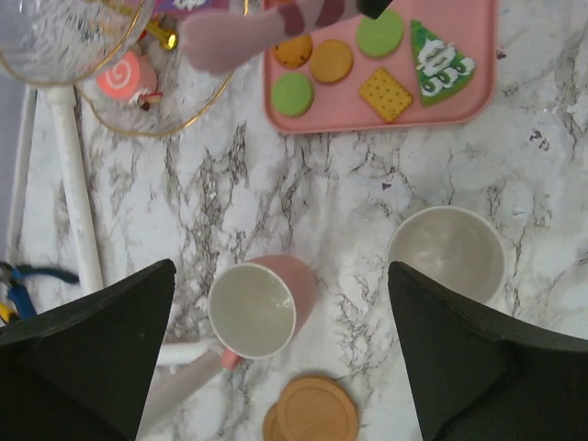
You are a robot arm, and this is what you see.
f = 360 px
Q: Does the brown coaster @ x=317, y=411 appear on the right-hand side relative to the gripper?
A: yes
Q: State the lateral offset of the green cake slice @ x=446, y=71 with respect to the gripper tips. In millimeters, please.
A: 131 mm to the right
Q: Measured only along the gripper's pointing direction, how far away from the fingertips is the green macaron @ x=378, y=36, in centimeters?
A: 27.8 cm
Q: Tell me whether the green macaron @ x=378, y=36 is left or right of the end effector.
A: right
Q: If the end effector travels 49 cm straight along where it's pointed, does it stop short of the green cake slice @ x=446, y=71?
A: no
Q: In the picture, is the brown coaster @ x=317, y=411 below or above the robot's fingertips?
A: below
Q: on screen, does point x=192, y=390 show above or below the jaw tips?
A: below
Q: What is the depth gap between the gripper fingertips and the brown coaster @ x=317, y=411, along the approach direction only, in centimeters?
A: 1.2 cm
